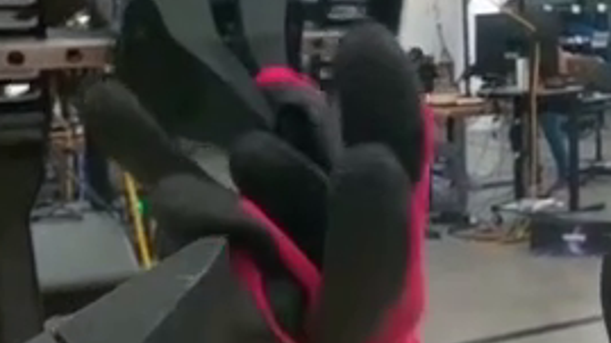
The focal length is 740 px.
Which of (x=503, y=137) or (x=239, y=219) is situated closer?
(x=239, y=219)

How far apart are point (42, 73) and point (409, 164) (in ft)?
0.507

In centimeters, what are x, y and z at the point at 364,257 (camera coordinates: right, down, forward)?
(1.5, 2.2, 18.9)

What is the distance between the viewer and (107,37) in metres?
0.284

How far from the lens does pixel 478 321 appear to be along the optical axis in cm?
347.7

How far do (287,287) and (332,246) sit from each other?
0.071 feet

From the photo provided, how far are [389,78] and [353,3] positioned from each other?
0.124m

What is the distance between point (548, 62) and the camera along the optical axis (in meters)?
4.581

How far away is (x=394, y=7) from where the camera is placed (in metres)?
0.327

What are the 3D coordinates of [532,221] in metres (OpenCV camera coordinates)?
(1.443, 0.316, 4.581)

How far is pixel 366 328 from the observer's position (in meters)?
0.194

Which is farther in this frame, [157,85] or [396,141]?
[157,85]

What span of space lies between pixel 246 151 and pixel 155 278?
0.139 meters

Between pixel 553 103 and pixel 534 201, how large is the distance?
2.508 feet

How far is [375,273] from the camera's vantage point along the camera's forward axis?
0.190 metres

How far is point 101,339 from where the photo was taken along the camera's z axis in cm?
7.2

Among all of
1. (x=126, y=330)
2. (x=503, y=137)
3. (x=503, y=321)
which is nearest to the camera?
(x=126, y=330)

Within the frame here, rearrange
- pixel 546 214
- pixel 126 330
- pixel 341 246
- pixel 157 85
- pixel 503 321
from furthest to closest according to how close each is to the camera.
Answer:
pixel 546 214
pixel 503 321
pixel 157 85
pixel 341 246
pixel 126 330

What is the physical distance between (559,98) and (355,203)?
4.738 metres

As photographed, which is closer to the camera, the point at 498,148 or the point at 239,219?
the point at 239,219

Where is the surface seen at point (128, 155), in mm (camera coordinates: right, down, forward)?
(-54, -5, 228)

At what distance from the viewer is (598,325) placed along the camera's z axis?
333.8 centimetres

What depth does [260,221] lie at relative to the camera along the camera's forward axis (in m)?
0.212
